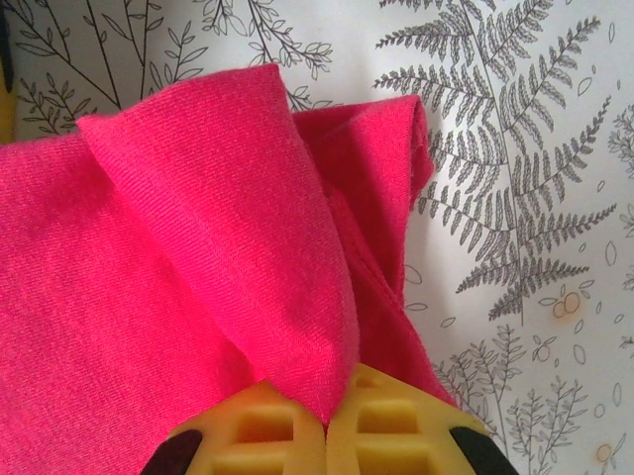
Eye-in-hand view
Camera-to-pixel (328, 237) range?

7.8 centimeters.

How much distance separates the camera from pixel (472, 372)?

15.4 centimeters.

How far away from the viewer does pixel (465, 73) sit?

13.4 centimeters.

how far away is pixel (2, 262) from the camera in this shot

8.1 centimeters.

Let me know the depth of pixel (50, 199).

8.2 centimeters.

